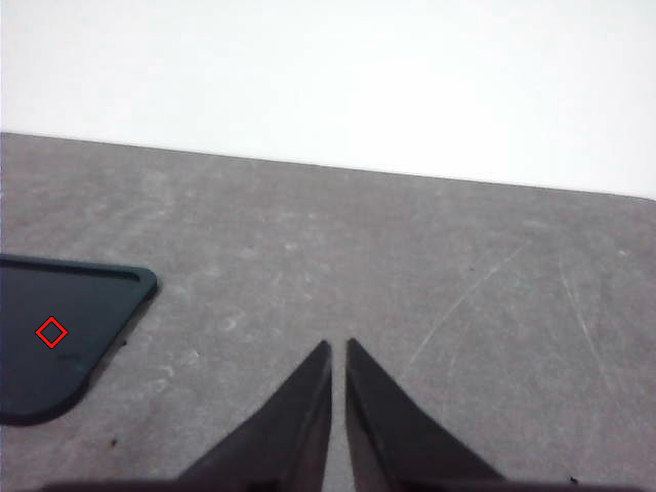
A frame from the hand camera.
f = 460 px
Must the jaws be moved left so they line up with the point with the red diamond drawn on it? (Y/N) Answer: Y
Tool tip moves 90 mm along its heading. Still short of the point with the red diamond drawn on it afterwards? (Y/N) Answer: Y
